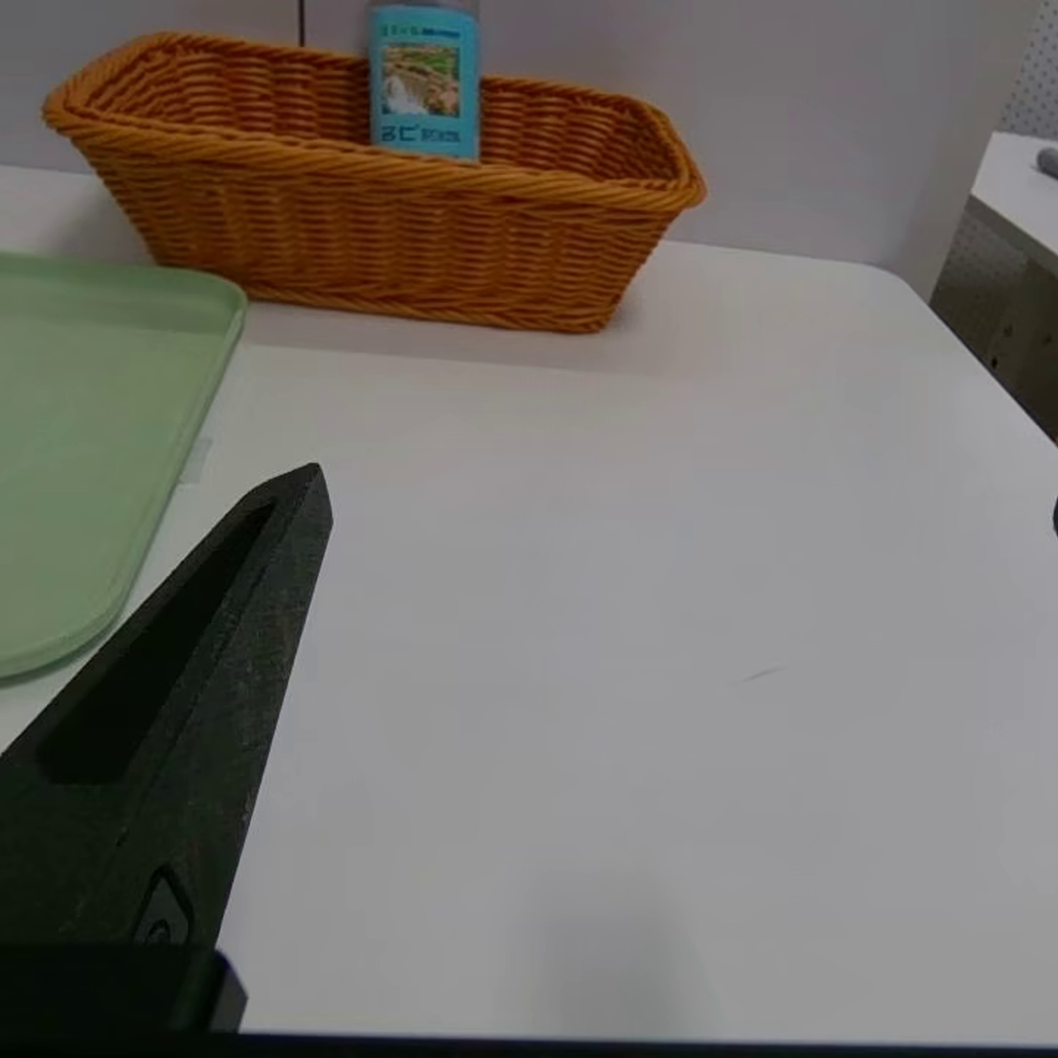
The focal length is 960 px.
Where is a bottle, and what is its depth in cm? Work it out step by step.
Pixel: (413, 85)
Edge pixels: (371, 80), (479, 80)
Size in the image = 479 − 371 = 108 px
Actual size ≈ 5.6 cm
Depth = focal length × actual size / size in the image = 960 × 5.6 / 108 = 49.8 cm
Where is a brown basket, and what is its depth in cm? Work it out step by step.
Pixel: (517, 207)
Edge pixels: (76, 144), (667, 227)
Size in the image = √((667 − 76)² + (227 − 144)²) = 597 px
Actual size ≈ 25.6 cm
Depth = focal length × actual size / size in the image = 960 × 25.6 / 597 = 41.2 cm
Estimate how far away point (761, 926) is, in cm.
23.4
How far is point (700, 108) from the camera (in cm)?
60.1
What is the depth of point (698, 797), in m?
0.264
